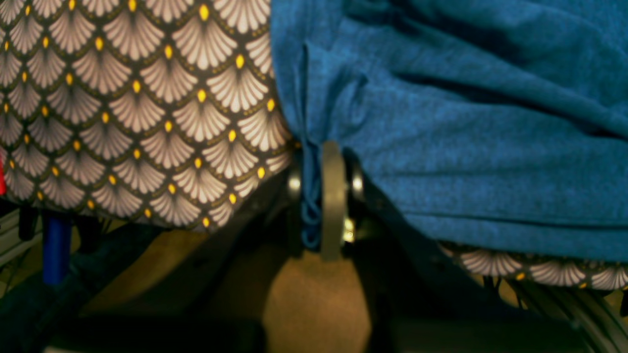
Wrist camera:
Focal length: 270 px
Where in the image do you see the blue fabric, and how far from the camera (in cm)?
(x=466, y=146), 13.3 centimetres
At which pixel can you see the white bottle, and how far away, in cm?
no white bottle visible
